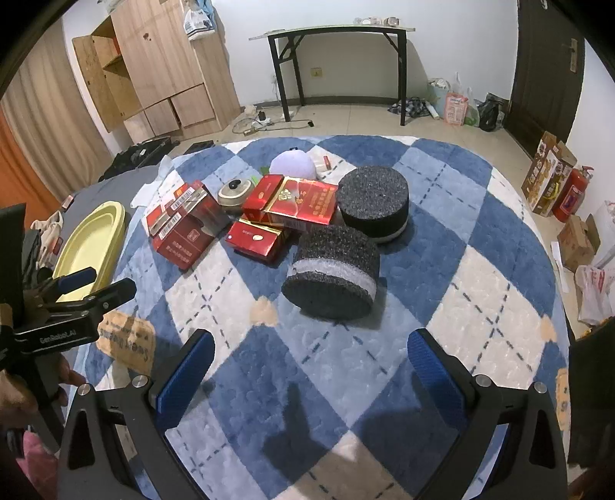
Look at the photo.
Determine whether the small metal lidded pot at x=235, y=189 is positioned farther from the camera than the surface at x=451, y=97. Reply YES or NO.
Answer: NO
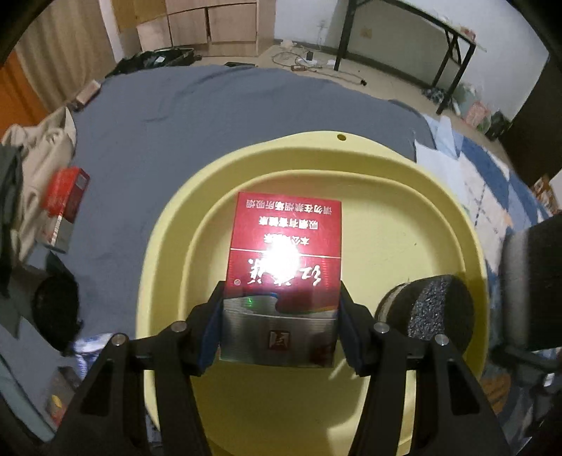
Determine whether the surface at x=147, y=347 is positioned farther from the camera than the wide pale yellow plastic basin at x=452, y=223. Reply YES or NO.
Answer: NO
